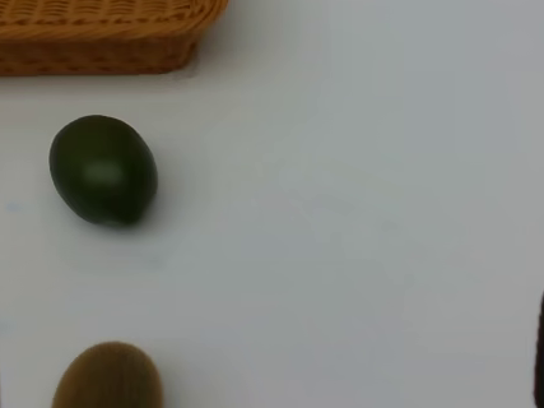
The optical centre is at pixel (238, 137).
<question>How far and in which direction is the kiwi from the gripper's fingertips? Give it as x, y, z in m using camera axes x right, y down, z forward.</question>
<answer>(-0.064, 0.084, 0.230)</answer>
